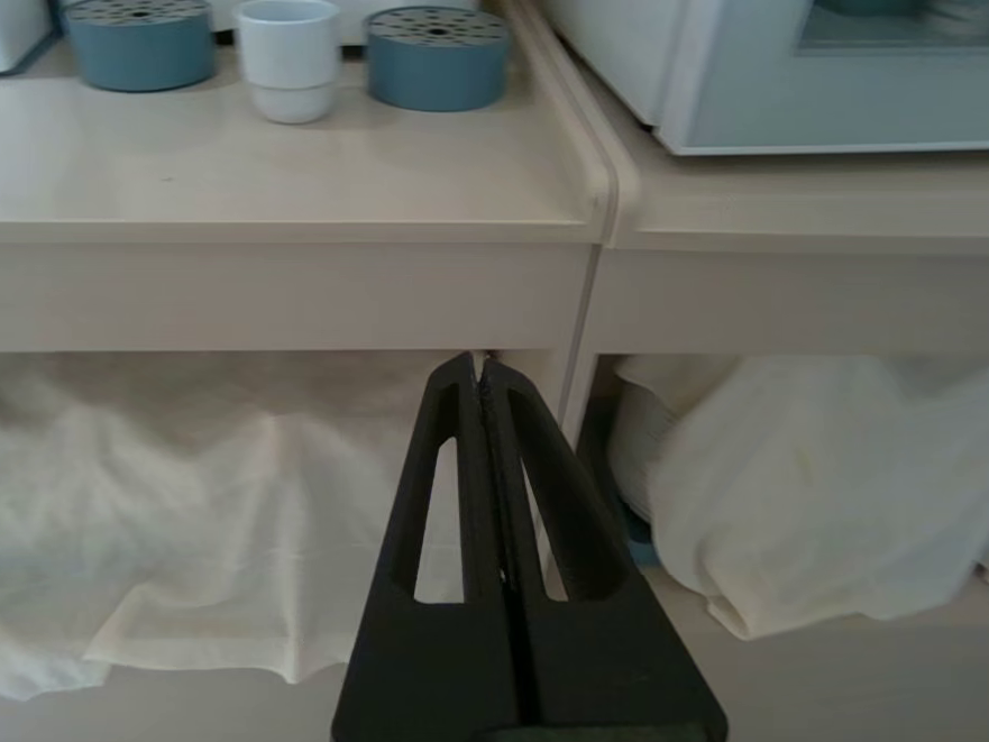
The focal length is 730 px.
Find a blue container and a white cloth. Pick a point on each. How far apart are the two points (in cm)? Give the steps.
Blue container: at (142, 40), depth ≈ 57.5 cm
White cloth: at (112, 509), depth ≈ 74.1 cm
Difference in the image plane ≈ 40.2 cm
Depth difference = 74.1 − 57.5 = 16.6 cm
Distance = √(difference in the image plane² + depth difference²) = √(40.2² + 16.6²) = 43.5 cm
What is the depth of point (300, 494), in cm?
72.7
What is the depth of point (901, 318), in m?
0.509
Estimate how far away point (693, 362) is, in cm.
71.0
